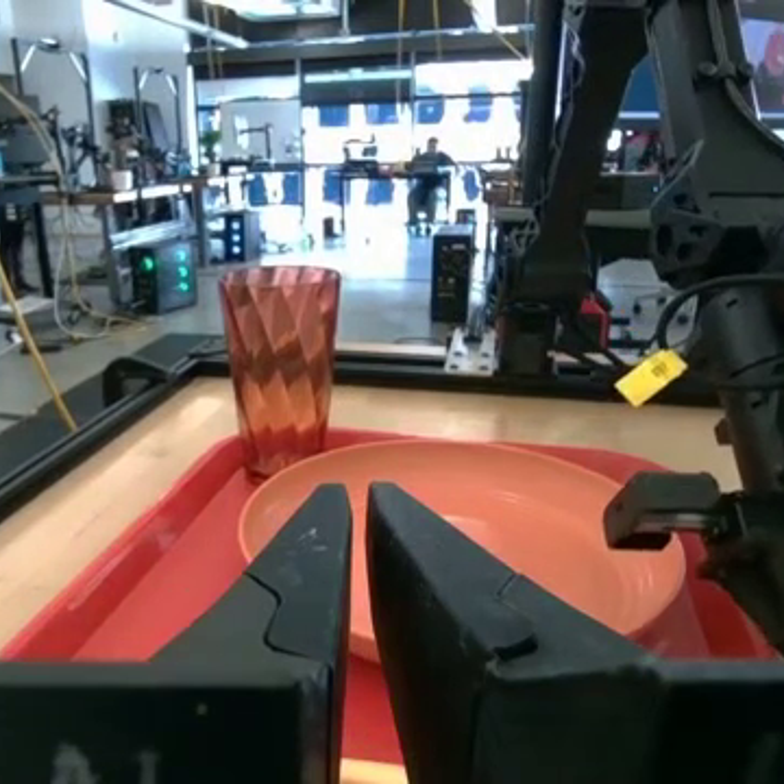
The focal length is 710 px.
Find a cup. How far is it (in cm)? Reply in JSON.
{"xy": [277, 297], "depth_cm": 48.1}
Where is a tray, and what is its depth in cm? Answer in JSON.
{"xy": [160, 576], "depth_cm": 42.6}
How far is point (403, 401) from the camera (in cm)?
71.6
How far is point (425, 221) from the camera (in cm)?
454.0
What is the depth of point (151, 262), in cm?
438.3
